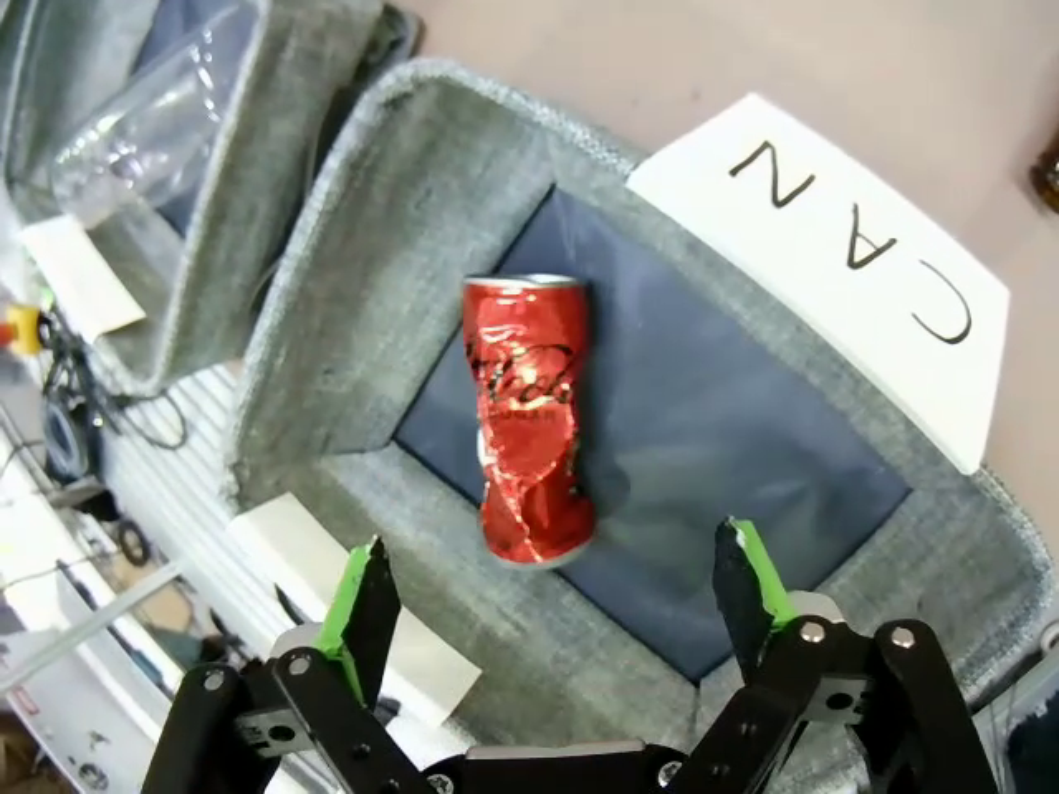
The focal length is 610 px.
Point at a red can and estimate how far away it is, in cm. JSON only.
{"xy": [530, 427], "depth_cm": 24.7}
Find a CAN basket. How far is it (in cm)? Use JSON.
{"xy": [321, 315], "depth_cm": 24.8}
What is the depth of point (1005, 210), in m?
0.19
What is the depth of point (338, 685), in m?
0.09
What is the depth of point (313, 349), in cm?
26.1
